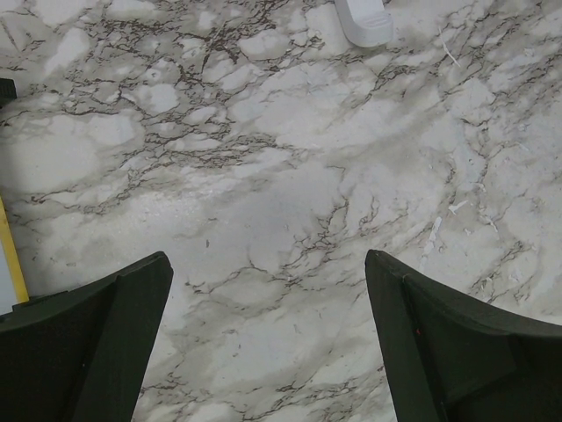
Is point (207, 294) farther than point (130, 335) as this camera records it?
Yes

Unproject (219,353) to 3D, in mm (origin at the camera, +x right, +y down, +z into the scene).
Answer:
(-53, 113, 281)

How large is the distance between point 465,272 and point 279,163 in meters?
0.198

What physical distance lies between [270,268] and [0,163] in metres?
0.214

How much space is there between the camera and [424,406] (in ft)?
0.295

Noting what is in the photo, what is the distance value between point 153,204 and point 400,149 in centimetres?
21.0

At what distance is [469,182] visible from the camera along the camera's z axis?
309mm

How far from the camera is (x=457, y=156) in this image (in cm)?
30.6

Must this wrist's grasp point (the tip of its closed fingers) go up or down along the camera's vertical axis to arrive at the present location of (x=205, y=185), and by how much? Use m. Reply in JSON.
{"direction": "up", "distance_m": 0.042}

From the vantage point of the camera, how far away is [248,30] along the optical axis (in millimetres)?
269

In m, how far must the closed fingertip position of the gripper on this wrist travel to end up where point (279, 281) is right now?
0.141

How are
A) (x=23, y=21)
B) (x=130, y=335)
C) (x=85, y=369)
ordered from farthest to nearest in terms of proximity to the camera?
(x=23, y=21)
(x=130, y=335)
(x=85, y=369)

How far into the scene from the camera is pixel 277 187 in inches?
11.04

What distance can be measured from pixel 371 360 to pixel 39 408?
28.1 cm

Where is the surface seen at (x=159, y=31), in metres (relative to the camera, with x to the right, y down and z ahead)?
(-0.095, -0.140, 0.259)

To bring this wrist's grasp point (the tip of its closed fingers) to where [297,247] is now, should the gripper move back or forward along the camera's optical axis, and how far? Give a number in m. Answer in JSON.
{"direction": "forward", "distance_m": 0.137}

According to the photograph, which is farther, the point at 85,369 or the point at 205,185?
the point at 205,185

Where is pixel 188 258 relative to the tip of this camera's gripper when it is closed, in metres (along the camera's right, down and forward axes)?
(-0.069, 0.016, 0.123)

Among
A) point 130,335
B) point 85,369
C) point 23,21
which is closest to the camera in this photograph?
point 85,369

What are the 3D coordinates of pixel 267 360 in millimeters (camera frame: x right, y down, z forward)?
(-14, 121, 288)

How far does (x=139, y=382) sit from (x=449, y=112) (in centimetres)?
30.7

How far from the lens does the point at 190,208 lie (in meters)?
0.270

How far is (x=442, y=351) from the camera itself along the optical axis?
0.262 feet

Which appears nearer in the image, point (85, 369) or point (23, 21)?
point (85, 369)

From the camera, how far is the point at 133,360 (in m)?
0.111

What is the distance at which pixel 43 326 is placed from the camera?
71mm

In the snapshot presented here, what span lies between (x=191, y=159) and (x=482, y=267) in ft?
0.905
